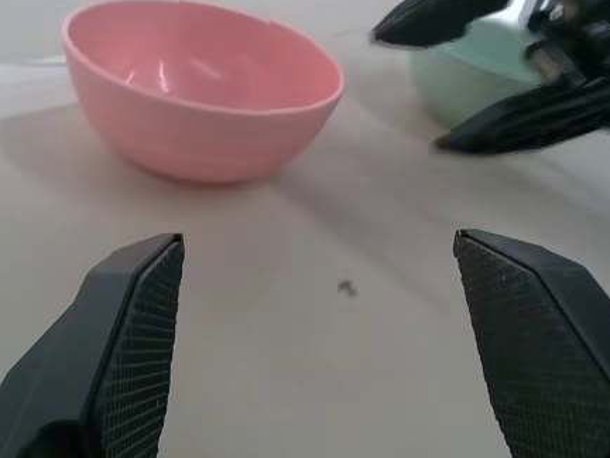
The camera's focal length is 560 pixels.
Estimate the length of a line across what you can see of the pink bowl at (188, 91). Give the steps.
Actual size ~ 12.3 cm
Endpoints: (70, 74), (333, 112)
Size in the image = sqrt((333 - 70)**2 + (112 - 74)**2) = 266 px
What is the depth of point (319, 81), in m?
0.309
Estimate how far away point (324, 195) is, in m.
0.311
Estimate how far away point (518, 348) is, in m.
0.079
